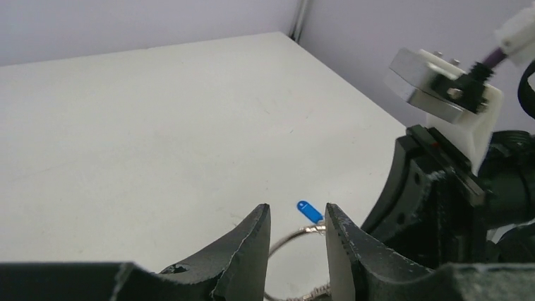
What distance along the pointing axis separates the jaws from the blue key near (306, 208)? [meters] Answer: Roughly 0.186 m.
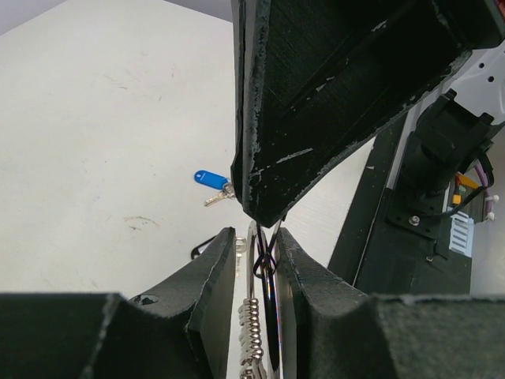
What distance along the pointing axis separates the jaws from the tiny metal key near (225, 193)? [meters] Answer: Roughly 0.211 m.
